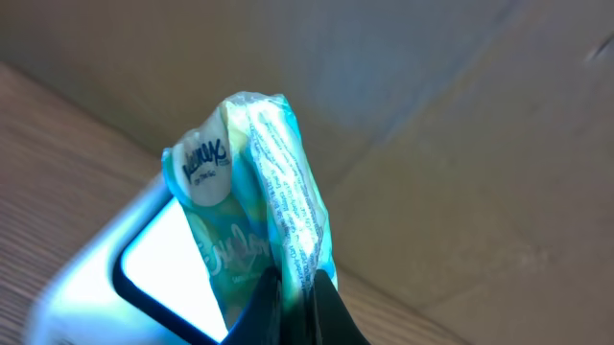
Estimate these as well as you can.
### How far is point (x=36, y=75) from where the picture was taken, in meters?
Estimated at 0.241 meters.

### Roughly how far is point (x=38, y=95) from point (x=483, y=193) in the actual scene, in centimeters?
My estimate is 32.8 centimeters.

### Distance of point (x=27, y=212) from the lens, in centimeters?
Its depth is about 18.1 centimeters.

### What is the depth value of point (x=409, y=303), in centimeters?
The depth is 28.6 centimeters.

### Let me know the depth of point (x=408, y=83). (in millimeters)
About 181 millimeters.

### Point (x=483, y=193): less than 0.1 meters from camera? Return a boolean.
false

